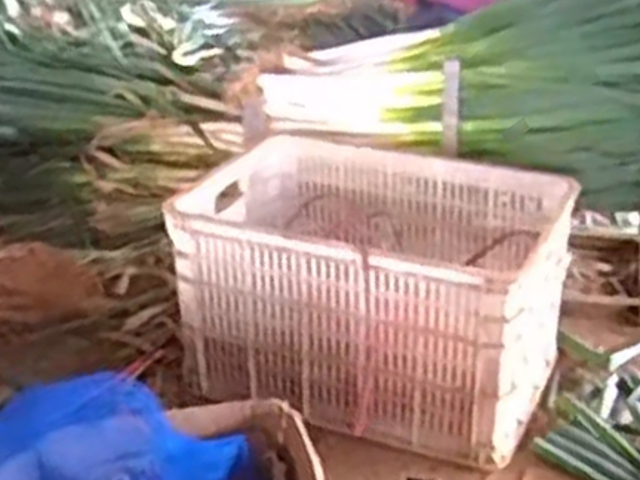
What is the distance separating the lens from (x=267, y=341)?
1594 mm

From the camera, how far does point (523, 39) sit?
1806 millimetres

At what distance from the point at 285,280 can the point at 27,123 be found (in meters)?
1.346

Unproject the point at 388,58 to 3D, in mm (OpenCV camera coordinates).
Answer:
(129, -335, 1926)

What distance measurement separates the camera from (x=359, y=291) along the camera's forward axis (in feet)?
4.822

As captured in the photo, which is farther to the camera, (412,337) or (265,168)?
(265,168)

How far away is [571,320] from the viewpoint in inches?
75.36

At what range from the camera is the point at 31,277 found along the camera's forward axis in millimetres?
1961

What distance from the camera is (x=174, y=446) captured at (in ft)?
3.983

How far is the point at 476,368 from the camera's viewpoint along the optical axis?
1445mm

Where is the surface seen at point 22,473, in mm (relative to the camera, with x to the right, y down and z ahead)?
(-334, 264, 1180)

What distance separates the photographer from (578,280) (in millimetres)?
2190

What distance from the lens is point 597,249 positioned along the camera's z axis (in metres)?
2.293

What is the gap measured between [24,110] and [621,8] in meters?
1.476

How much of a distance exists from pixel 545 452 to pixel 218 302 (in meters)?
0.550

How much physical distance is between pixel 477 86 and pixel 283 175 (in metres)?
0.383

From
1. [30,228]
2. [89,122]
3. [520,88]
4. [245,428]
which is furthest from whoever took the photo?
[89,122]

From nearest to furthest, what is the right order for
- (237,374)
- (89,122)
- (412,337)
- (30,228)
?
(412,337)
(237,374)
(30,228)
(89,122)

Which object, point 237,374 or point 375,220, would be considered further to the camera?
point 375,220

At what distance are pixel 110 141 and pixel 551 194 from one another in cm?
132.0

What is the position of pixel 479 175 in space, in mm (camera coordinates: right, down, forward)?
(269, -108, 1738)

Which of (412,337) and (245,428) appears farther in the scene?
(412,337)

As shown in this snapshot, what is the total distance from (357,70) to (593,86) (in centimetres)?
44.4
